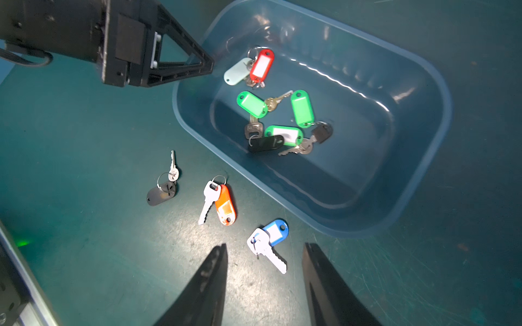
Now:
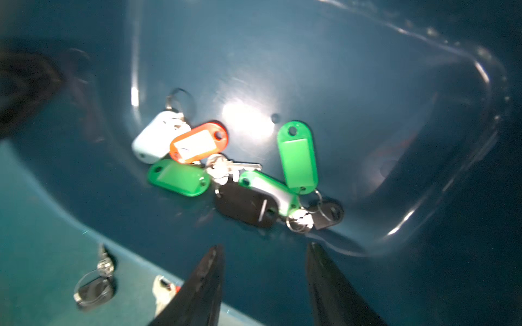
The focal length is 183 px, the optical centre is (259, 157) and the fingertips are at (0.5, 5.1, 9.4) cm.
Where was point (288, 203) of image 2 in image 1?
[295, 136]
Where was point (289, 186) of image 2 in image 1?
[297, 123]
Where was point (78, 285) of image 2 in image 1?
[158, 182]
